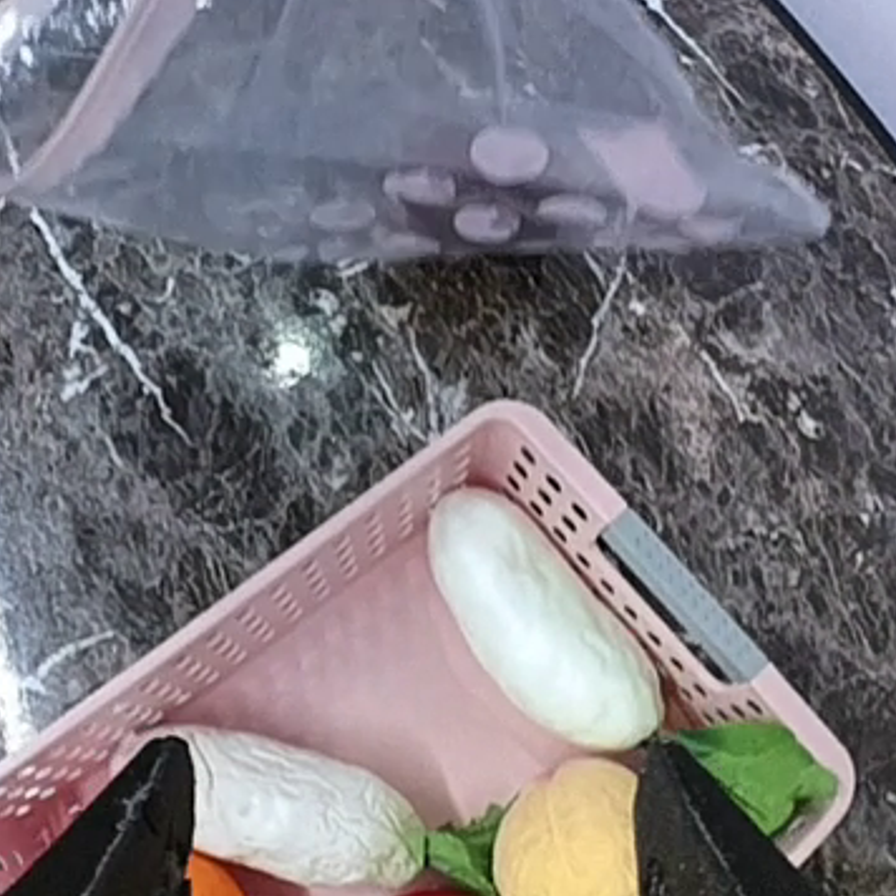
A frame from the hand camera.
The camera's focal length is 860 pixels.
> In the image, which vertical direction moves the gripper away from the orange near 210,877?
up
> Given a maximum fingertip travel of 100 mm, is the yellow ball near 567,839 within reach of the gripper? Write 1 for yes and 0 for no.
0
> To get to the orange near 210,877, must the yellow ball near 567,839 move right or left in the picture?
left
